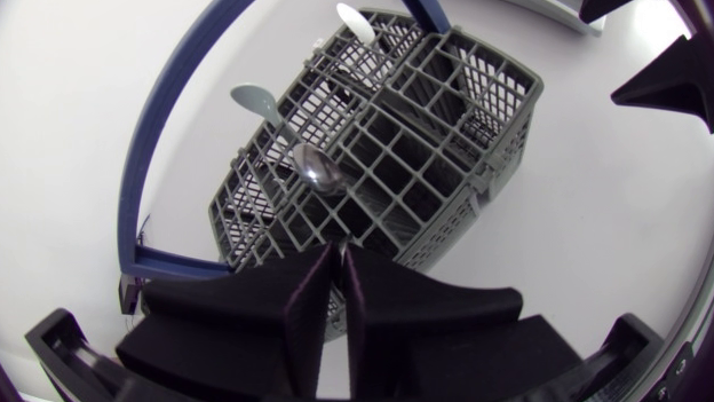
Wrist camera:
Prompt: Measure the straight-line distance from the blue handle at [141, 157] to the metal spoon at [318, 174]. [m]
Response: 0.084 m

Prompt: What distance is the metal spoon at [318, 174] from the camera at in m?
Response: 0.121 m

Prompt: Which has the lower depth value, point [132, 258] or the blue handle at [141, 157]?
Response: the blue handle at [141, 157]

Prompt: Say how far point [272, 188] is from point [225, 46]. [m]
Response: 0.540 m

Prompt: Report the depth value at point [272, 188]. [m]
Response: 0.172 m

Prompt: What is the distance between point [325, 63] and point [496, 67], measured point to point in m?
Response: 0.121 m

